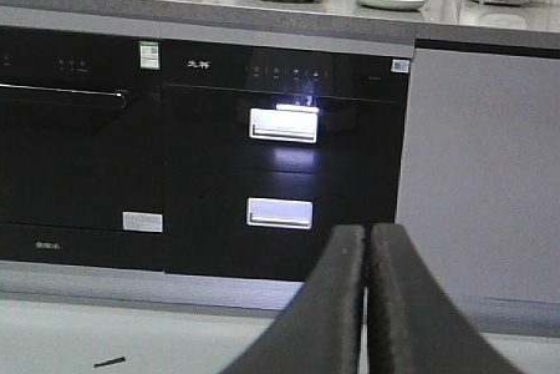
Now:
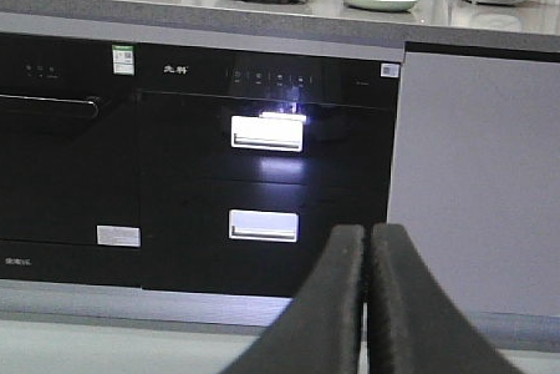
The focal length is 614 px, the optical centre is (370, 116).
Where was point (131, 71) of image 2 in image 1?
[156, 66]
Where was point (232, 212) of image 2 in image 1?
[249, 200]
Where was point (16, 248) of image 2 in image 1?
[46, 233]
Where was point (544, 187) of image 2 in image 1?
[547, 179]
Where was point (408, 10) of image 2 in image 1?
[418, 9]
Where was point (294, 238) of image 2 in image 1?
[308, 225]
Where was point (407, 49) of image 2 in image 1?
[417, 45]
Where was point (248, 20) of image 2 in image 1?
[267, 18]
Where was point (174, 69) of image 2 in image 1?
[197, 64]
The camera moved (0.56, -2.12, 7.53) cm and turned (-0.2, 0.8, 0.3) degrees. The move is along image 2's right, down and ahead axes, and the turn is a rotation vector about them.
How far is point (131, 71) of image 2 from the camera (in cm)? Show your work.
Same point in image 1: (156, 66)
Lens distortion: small
Corrected for the turn = (156, 66) rotated by (0.2, -0.8, -0.3) degrees = (146, 65)
Shift in x = 146 - 131 = 15 px
Pixels from centre = 146 - 370 = -224 px
Depth = (focal length * move right - pixels from centre * move ahead) / shift = (614 * 0.56 - (-224) * 7.53) / 15 = (343.84 - (-1686.72)) / 15 = 2030.56 / 15 = 135.4 cm
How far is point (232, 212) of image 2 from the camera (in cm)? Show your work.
Same point in image 1: (249, 200)
Lens distortion: small
Corrected for the turn = (249, 200) rotated by (0.2, -0.8, -0.3) degrees = (241, 199)
Shift in y = 199 - 212 = -13 px
Pixels from centre = 199 - 116 = 83 px
Depth = (focal length * move down - pixels from centre * move ahead) / shift = (614 * (-2.12) - 83 * 7.53) / (-13) = (-1301.68 - 624.99) / (-13) = -1926.67 / (-13) = 148.2 cm
